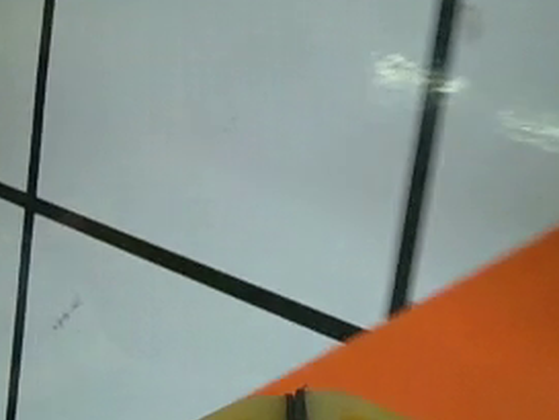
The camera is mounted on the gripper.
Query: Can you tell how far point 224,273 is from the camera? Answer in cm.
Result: 16.0 centimetres or so.
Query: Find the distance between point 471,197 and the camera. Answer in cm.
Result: Looks like 12.7 centimetres.
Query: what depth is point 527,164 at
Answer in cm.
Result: Looks like 12.1 centimetres.
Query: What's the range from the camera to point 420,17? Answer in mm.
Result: The depth is 128 millimetres.
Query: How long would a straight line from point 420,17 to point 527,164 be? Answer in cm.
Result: They're about 2.9 centimetres apart.
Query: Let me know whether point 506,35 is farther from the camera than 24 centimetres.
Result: No.
